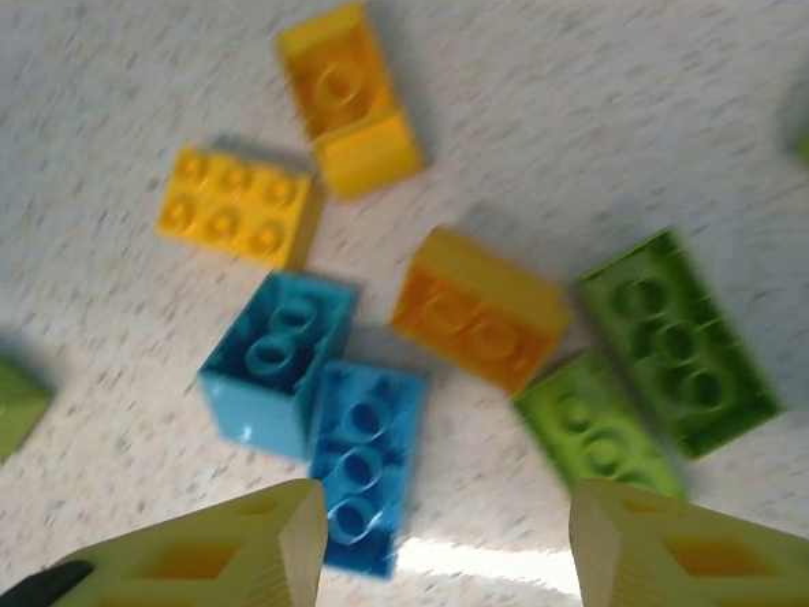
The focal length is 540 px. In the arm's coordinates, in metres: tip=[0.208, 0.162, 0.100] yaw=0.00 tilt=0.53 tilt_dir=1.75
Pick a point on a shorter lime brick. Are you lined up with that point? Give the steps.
Shorter lime brick: at (595, 427)
Going straight down, the gripper lands at: (472, 423)
Gap right in the picture ≈ 0.039 m
Gap up in the picture ≈ 0.001 m
Picture right, in the arm's axes = (cos(yaw), sin(yaw)) = (cos(0.00), sin(0.00)) = (1.000, 0.000)
Picture up, in the arm's axes = (-sin(yaw), cos(yaw)) = (0.000, 1.000)
Move = gap right × picture right + gap up × picture up = 0.039 × (1.000, 0.000) + 0.001 × (0.000, 1.000) = (0.039, 0.001) m
Goal = tip + move = (0.208, 0.162) + (0.039, 0.001) = (0.247, 0.163) m
Length of the move = √(0.039² + 0.001²) = 0.039 m
Lined up (within 0.02 m)? 0.039 ≥ 0.02, so no
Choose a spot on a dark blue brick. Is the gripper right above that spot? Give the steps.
Dark blue brick: at (362, 468)
Going straight down, the gripper lands at: (472, 423)
Gap right in the picture ≈ -0.034 m
Gap up in the picture ≈ -0.011 m
Picture right, in the arm's axes = (cos(yaw), sin(yaw)) = (cos(0.00), sin(0.00)) = (1.000, 0.000)
Picture up, in the arm's axes = (-sin(yaw), cos(yaw)) = (0.000, 1.000)
Move = gap right × picture right + gap up × picture up = -0.034 × (1.000, 0.000) + (-0.011) × (0.000, 1.000) = (-0.034, -0.011) m
Goal = tip + move = (0.208, 0.162) + (-0.034, -0.011) = (0.174, 0.151) m
Length of the move = √((-0.034)² + (-0.011)²) = 0.036 m
Lined up (within 0.02 m)? 0.036 ≥ 0.02, so no
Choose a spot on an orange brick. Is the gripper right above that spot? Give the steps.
Orange brick: at (478, 309)
Going straight down, the gripper lands at: (472, 423)
Gap right in the picture ≈ 0.003 m
Gap up in the picture ≈ 0.037 m
Picture right, in the arm's axes = (cos(yaw), sin(yaw)) = (cos(0.00), sin(0.00)) = (1.000, 0.000)
Picture up, in the arm's axes = (-sin(yaw), cos(yaw)) = (0.000, 1.000)
Move = gap right × picture right + gap up × picture up = 0.003 × (1.000, 0.000) + 0.037 × (0.000, 1.000) = (0.003, 0.037) m
Goal = tip + move = (0.208, 0.162) + (0.003, 0.037) = (0.211, 0.199) m
Length of the move = √(0.003² + 0.037²) = 0.037 m
Lined up (within 0.02 m)? 0.037 ≥ 0.02, so no
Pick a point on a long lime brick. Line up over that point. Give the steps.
Long lime brick: at (677, 345)
Going straight down, the gripper lands at: (472, 423)
Gap right in the picture ≈ 0.062 m
Gap up in the picture ≈ 0.026 m
Picture right, in the arm's axes = (cos(yaw), sin(yaw)) = (cos(0.00), sin(0.00)) = (1.000, 0.000)
Picture up, in the arm's axes = (-sin(yaw), cos(yaw)) = (0.000, 1.000)
Move = gap right × picture right + gap up × picture up = 0.062 × (1.000, 0.000) + 0.026 × (0.000, 1.000) = (0.062, 0.026) m
Goal = tip + move = (0.208, 0.162) + (0.062, 0.026) = (0.270, 0.188) m
Length of the move = √(0.062² + 0.026²) = 0.067 m
Lined up before moving (within 0.02 m)? 0.067 ≥ 0.02, so no
